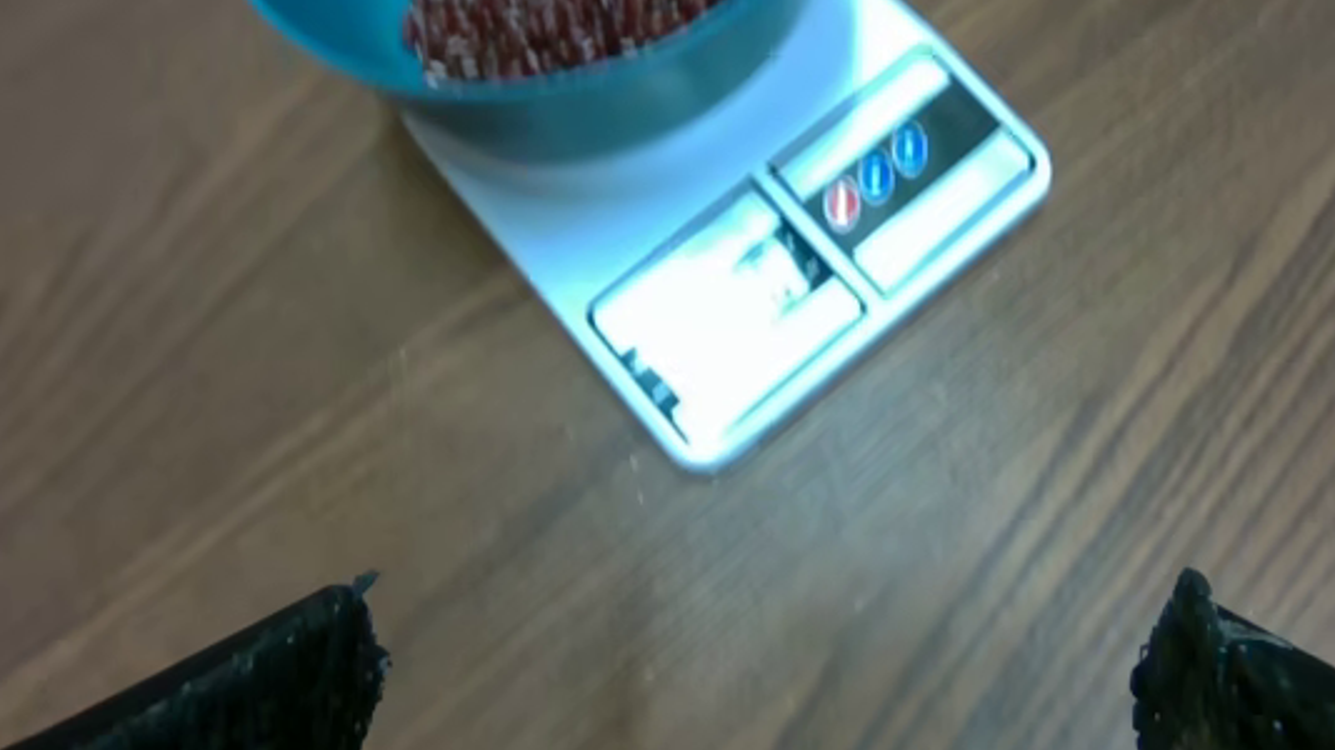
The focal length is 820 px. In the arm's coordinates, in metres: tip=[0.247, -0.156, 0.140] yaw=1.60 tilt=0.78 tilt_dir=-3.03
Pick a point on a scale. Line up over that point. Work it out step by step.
Scale: pixel (731, 248)
Going straight down, the gripper lands at: (812, 623)
Gap right in the image ~ -0.023 m
Gap up in the image ~ 0.110 m
Image right, in the arm's axes = (cos(yaw), sin(yaw)) = (cos(1.60), sin(1.60)) = (-0.029, 1.000)
Image up, in the arm's axes = (-sin(yaw), cos(yaw)) = (-1.000, -0.029)
Move = gap right * image right + gap up * image up = -0.023 * (-0.029, 1.000) + 0.110 * (-1.000, -0.029) = (-0.109, -0.026) m
Goal = tip + move = (0.247, -0.156) + (-0.109, -0.026) = (0.138, -0.182) m
Length of the move = sqrt((-0.109)**2 + (-0.026)**2) = 0.112 m
Lined up to begin with (within 0.02 m)? 0.112 >= 0.02, so no
